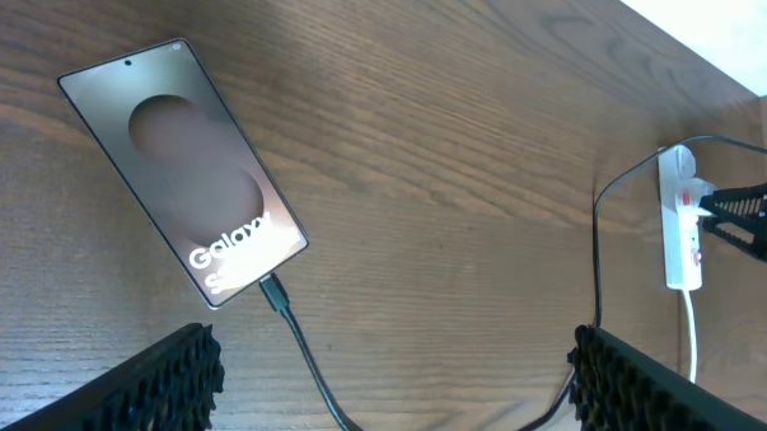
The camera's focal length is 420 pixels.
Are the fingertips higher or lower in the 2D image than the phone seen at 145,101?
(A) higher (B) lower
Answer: (B)
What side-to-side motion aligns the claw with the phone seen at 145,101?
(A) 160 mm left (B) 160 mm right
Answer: (A)
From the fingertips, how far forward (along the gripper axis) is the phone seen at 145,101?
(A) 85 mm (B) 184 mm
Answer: (B)
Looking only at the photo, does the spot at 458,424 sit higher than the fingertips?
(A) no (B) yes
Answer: (A)
